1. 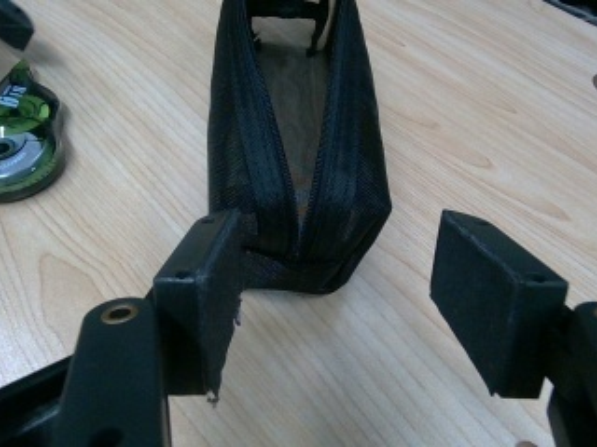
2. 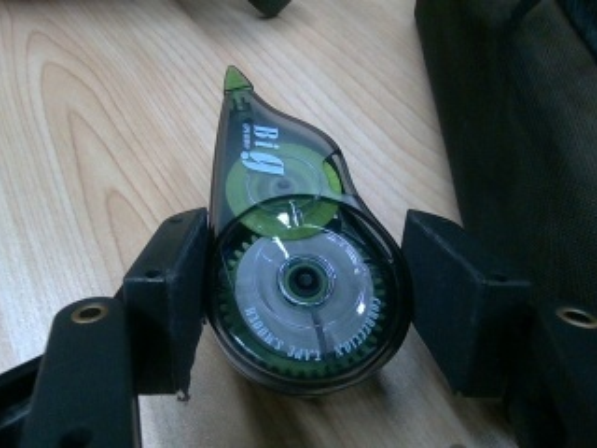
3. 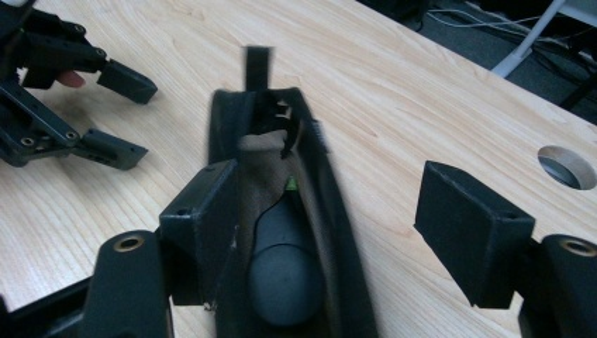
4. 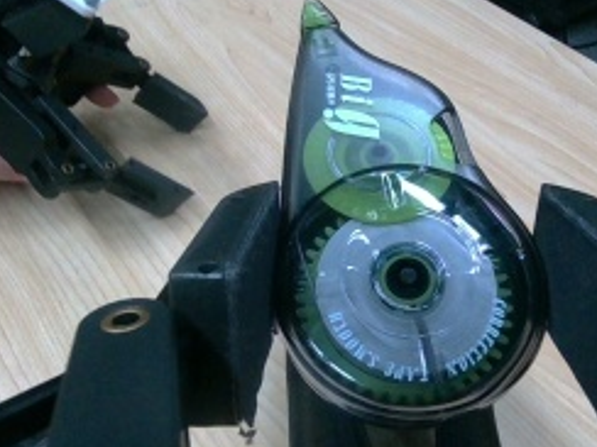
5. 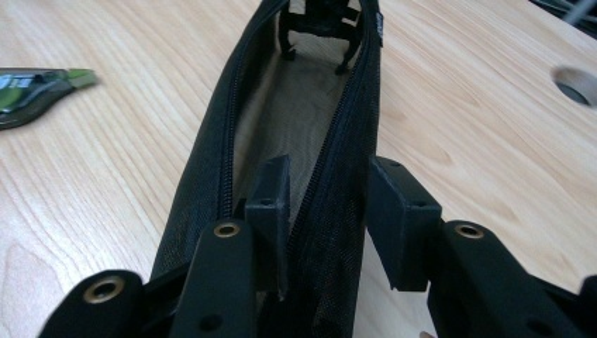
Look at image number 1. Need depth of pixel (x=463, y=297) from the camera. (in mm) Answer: 88mm
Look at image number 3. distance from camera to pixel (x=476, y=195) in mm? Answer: 76mm
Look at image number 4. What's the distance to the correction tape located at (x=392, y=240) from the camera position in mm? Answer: 88mm
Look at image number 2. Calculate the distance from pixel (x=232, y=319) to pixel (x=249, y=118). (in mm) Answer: 57mm
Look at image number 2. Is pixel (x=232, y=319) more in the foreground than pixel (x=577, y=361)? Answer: No
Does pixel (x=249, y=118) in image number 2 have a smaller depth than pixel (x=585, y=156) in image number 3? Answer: Yes
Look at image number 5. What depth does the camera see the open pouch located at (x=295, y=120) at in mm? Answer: 202mm
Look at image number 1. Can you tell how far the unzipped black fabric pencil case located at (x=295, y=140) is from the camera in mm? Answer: 234mm
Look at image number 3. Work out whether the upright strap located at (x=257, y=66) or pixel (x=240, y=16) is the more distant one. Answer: Pixel (x=240, y=16)
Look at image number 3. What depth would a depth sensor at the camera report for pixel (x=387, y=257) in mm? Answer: 207mm
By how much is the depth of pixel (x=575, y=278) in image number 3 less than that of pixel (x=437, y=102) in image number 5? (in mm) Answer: 173mm
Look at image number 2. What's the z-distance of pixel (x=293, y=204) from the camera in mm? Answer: 94mm
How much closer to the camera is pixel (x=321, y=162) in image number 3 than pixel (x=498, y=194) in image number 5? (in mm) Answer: 36mm
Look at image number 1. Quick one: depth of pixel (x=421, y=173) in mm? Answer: 233mm
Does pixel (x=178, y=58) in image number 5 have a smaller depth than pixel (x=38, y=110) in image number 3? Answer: No
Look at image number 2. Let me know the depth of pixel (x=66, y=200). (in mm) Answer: 143mm
